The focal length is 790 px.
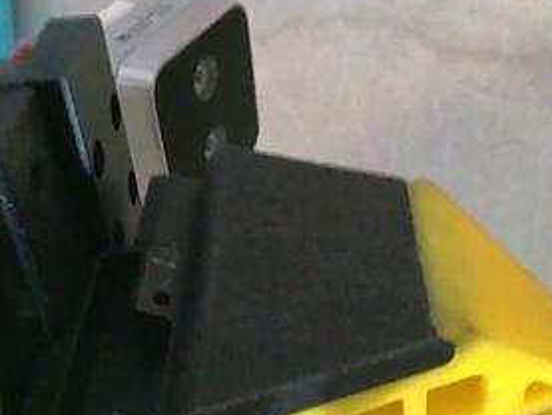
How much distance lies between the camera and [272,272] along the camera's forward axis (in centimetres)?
11.0

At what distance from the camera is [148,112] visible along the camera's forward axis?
165mm

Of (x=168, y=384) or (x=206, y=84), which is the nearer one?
(x=168, y=384)

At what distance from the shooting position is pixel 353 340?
10.0 centimetres

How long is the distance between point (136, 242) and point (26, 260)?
26 mm

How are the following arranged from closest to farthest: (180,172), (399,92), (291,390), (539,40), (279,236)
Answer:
(291,390) → (279,236) → (180,172) → (539,40) → (399,92)

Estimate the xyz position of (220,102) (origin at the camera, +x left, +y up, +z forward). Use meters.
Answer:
(0.013, 0.025, 0.189)

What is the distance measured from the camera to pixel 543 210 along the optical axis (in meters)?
0.248

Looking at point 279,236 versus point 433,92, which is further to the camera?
point 433,92

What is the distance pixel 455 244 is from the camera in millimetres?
115

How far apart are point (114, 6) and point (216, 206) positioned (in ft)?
0.668

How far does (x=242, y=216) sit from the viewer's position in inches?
4.71

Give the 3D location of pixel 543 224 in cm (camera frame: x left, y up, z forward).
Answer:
(-8.3, -0.5, 24.6)

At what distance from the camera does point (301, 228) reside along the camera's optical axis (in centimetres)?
11.7

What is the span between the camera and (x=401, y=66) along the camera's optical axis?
0.970 ft

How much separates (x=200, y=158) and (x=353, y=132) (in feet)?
0.401

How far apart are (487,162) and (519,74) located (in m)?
0.033

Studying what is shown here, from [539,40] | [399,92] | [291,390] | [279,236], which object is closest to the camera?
[291,390]

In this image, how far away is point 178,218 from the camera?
0.130 m

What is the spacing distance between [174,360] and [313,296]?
0.021 m

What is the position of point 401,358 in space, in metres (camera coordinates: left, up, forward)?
(-0.016, -0.019, 0.099)

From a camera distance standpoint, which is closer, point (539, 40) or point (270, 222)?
point (270, 222)

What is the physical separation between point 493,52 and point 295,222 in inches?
7.21
